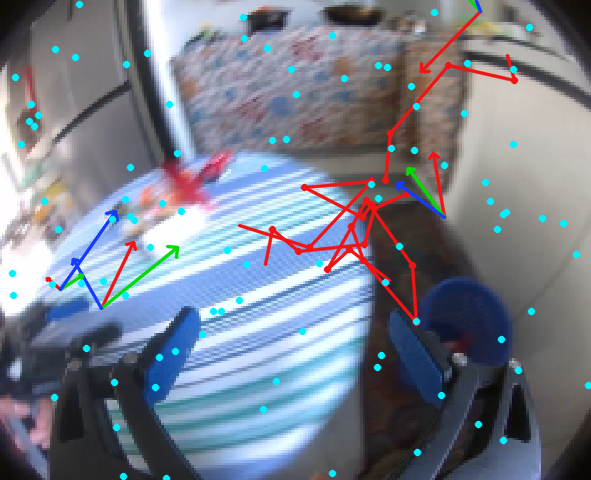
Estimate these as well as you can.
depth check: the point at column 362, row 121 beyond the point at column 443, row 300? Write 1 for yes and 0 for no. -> 1
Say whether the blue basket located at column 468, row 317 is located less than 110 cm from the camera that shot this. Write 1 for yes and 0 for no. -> 1
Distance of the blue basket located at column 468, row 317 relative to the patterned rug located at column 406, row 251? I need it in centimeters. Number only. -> 41.7
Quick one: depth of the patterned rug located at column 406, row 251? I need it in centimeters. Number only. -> 82.8
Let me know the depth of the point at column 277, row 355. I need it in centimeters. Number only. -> 17.6
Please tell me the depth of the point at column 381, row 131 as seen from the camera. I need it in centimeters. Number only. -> 89.6
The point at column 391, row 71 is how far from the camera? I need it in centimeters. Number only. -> 67.8
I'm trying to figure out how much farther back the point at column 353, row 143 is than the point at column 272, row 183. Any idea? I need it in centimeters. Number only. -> 57.5
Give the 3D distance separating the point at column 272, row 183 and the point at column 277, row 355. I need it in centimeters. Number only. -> 27.6
